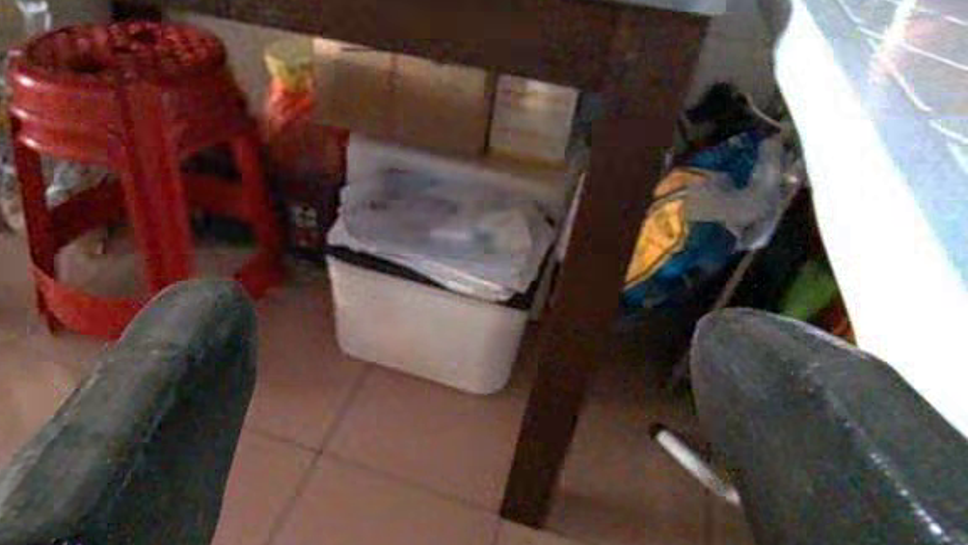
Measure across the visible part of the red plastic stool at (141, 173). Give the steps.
True span ~ 35.0 cm
Edges: (22, 193), (257, 155)
Apparent span = sqrt((257 - 22)**2 + (193 - 155)**2) = 238 px
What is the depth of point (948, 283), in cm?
20.2
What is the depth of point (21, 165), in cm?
97.5
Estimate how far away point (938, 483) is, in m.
0.062
